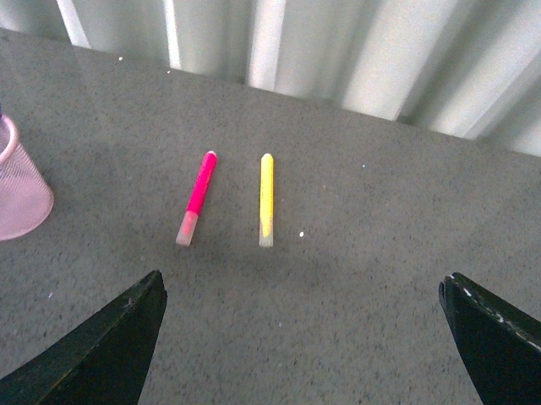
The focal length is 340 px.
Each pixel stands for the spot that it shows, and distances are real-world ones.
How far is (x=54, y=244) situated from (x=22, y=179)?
0.234 feet

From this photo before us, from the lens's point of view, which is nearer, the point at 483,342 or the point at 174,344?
the point at 483,342

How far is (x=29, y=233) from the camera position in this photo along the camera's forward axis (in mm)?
343

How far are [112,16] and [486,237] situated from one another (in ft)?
2.044

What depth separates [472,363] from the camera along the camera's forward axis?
0.281ft

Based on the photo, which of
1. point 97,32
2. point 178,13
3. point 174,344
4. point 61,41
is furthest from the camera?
point 61,41

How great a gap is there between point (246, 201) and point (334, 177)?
0.126 meters

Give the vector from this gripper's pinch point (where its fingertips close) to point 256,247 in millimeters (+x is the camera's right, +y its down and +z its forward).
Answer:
(-24, 23, 270)

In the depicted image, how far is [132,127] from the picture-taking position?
0.451 m

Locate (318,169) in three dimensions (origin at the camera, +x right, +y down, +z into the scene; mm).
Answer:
(63, -51, 455)

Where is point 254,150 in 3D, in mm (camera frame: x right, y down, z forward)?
(-23, -76, 458)

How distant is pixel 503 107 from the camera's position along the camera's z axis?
1.688ft

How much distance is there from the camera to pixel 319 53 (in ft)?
1.658

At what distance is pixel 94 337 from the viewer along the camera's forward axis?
0.070 meters

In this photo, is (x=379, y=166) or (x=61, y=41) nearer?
(x=379, y=166)

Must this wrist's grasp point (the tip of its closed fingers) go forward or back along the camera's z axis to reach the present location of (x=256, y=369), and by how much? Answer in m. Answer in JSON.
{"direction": "forward", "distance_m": 0.200}

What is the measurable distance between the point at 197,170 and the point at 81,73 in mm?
261

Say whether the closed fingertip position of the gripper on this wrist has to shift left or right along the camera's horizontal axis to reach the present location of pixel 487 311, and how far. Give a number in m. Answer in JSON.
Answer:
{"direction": "right", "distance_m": 0.043}

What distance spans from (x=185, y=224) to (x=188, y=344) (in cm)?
12.2

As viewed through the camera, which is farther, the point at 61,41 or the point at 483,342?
the point at 61,41

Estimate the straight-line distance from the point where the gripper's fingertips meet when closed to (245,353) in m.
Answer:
0.237

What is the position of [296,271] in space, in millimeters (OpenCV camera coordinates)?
(27, 69, 361)

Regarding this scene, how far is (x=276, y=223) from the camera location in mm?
393

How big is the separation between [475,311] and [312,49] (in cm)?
48.7

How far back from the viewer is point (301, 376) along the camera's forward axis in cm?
30.2

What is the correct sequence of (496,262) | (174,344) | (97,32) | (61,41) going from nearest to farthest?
(174,344) → (496,262) → (97,32) → (61,41)

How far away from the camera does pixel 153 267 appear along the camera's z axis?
0.341 meters
